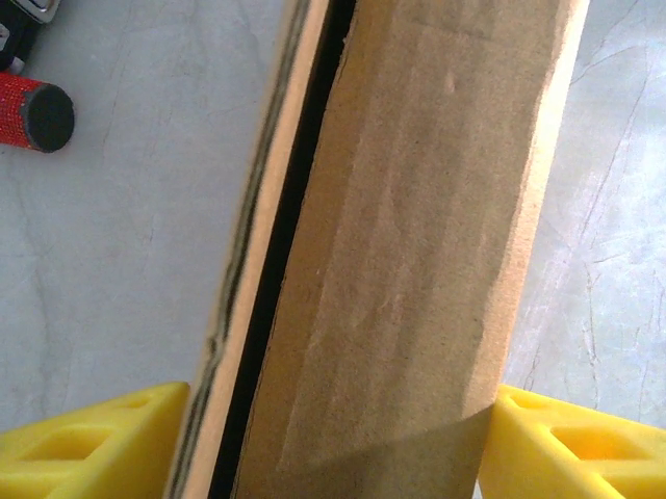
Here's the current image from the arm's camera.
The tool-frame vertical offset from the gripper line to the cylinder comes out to 45 mm up.
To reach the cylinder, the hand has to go left.
